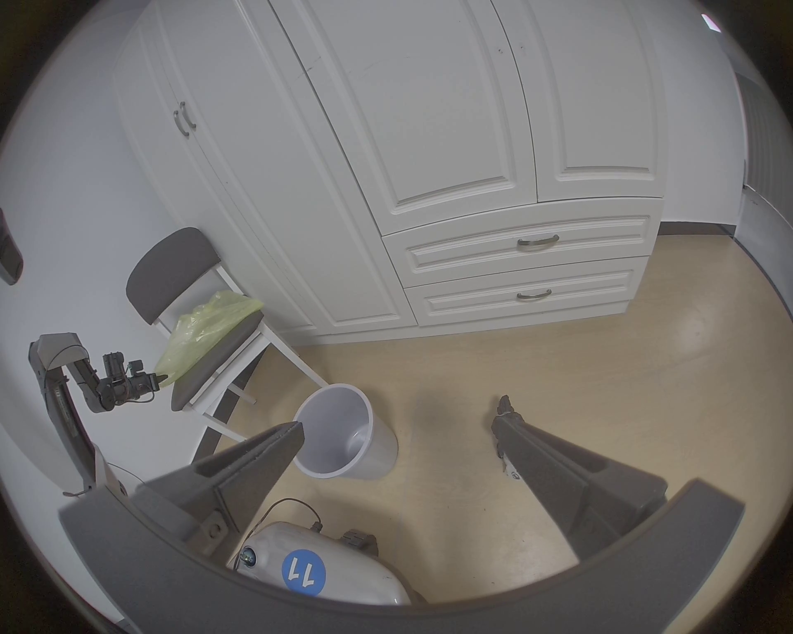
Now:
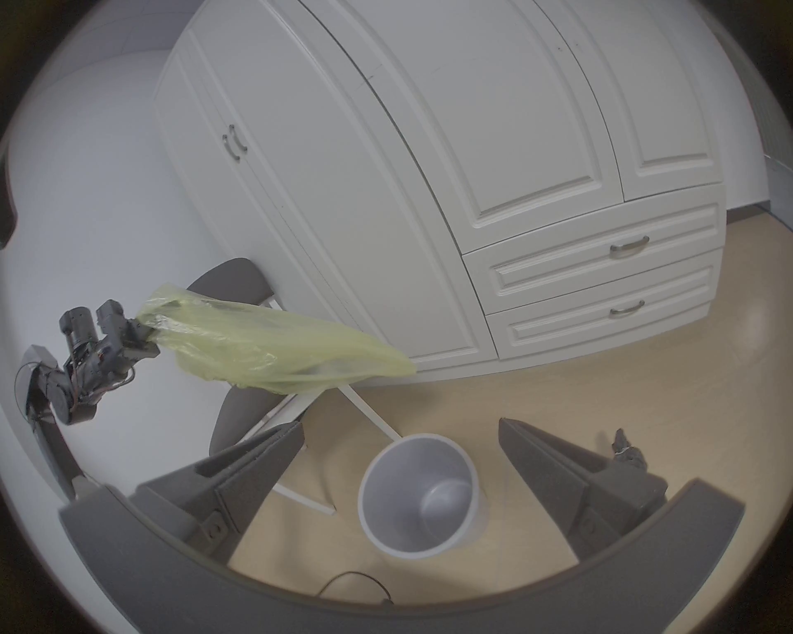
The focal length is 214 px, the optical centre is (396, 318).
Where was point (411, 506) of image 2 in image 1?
[337, 444]
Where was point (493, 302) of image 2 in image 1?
[410, 278]
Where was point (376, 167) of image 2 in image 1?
[309, 154]
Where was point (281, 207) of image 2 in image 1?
[226, 183]
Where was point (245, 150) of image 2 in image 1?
[194, 127]
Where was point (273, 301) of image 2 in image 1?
[220, 268]
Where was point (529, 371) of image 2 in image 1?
[445, 338]
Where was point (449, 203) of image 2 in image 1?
[371, 191]
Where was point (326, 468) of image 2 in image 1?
[273, 418]
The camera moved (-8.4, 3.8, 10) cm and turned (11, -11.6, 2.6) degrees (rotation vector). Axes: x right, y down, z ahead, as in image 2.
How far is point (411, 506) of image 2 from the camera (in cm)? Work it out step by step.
Same point in image 1: (337, 444)
Lens distortion: too large to triangulate
Estimated depth ~ 42.5 cm
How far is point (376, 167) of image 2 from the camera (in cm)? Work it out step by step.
Same point in image 1: (309, 154)
Lens distortion: too large to triangulate
Estimated depth ~ 40.5 cm
